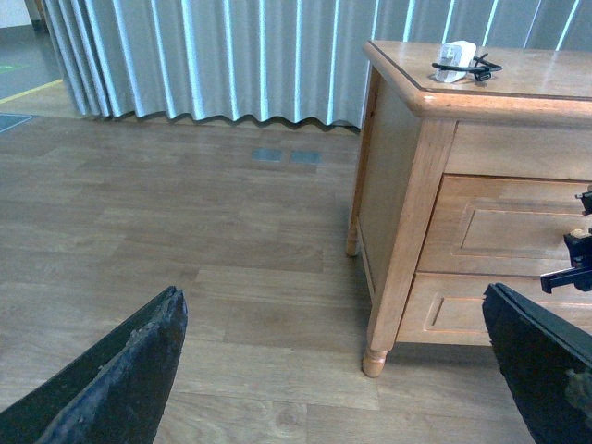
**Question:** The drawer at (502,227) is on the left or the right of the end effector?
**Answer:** right

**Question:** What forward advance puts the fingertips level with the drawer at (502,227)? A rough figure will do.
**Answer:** 0.33 metres

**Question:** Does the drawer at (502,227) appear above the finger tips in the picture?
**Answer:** yes

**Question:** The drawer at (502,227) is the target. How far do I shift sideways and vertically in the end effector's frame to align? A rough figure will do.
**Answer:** 0.25 metres to the right and 0.17 metres down

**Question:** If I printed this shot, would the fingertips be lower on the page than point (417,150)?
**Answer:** yes

